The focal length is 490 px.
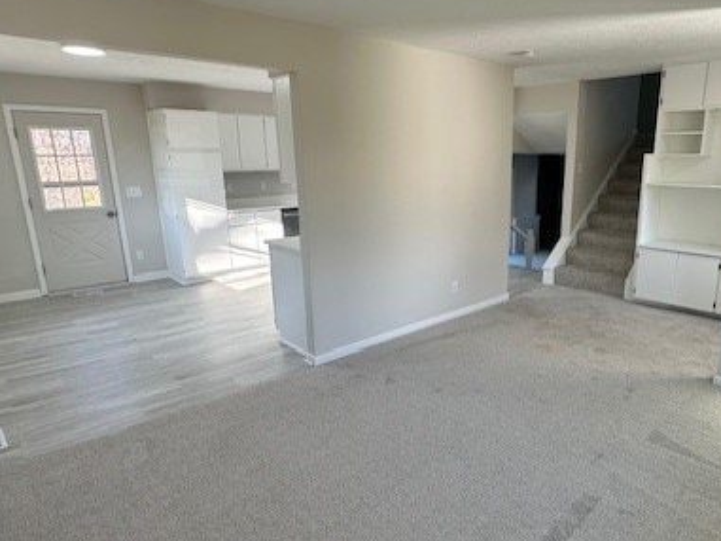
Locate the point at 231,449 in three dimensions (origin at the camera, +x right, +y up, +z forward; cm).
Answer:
(-66, -97, 282)

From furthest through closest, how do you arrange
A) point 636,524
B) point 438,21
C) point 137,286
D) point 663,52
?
point 137,286 > point 663,52 > point 438,21 > point 636,524

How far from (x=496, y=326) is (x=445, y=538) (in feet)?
8.79

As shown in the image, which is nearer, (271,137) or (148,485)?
(148,485)

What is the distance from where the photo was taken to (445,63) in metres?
4.21

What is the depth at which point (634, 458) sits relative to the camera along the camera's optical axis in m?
2.36

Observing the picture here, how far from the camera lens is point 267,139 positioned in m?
6.99

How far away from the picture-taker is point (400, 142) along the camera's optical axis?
4.04m

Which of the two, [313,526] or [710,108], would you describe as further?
[710,108]

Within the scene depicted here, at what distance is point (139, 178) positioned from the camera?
6556 mm

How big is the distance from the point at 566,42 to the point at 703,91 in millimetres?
1804

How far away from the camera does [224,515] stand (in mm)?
2303

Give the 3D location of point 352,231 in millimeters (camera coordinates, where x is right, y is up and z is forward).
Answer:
(-23, 302, 3912)

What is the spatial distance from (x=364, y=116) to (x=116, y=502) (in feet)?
9.31

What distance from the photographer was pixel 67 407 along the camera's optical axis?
3.49 m

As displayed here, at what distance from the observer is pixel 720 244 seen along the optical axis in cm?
457

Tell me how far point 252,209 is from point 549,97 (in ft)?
13.6

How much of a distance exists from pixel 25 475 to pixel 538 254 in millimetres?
6844

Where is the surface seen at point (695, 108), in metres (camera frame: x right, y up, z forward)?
(3.25, 1.57, 4.32)

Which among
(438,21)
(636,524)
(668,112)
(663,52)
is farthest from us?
(668,112)

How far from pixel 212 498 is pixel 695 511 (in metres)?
2.19

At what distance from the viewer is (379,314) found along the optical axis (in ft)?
13.9

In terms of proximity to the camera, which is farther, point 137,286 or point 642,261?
point 137,286
